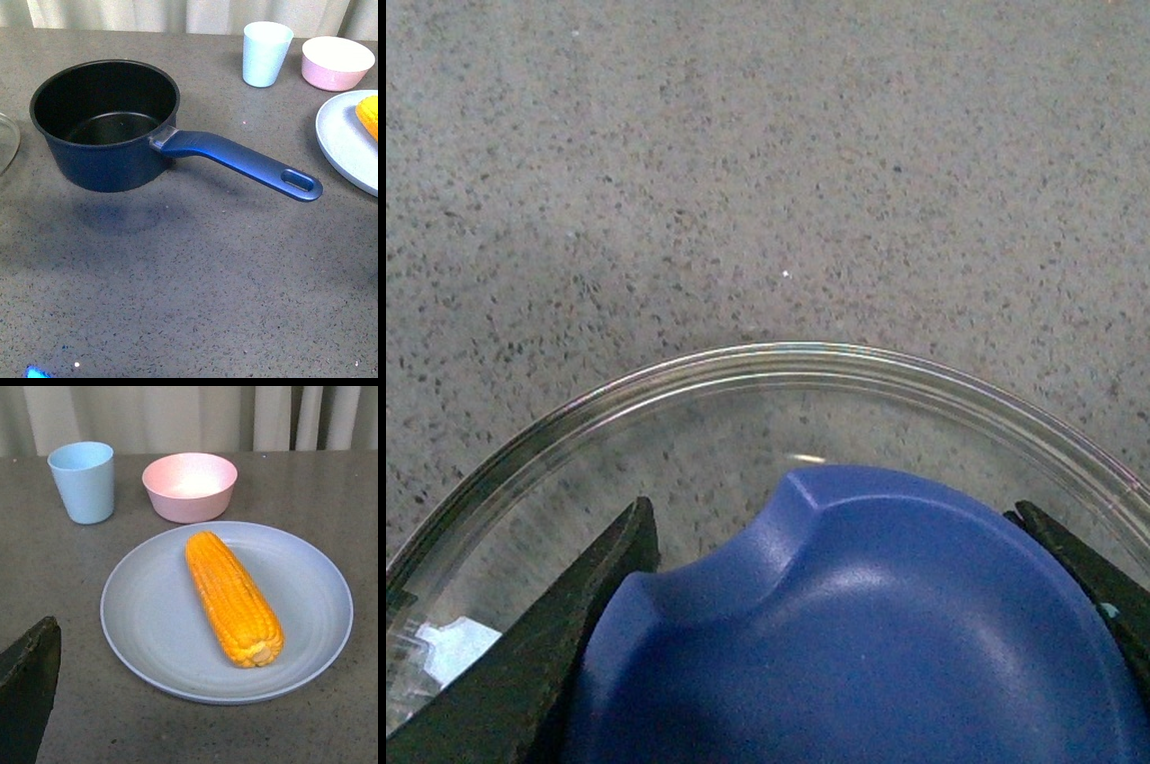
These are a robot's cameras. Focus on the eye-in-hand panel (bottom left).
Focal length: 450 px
<question>How far do I need to slide sideways to line up with the plate at <161, 639>? Answer in cm. Round it. Just the number. Use signs: + is right.</question>
<answer>-5</answer>
<question>My hand camera: how far up or down to the plate at <161, 639> from my aim? Answer in cm. Round it. Just the number. Positive means down.</question>
<answer>21</answer>
<question>the corn at <233, 599> less than 10 centimetres from the end effector fingertips
Reply YES or NO.</question>
<answer>NO.</answer>
<question>if the hand moves 9 centimetres straight ahead, does it still fall short of the plate at <161, 639>
Reply YES or NO.</question>
<answer>YES.</answer>
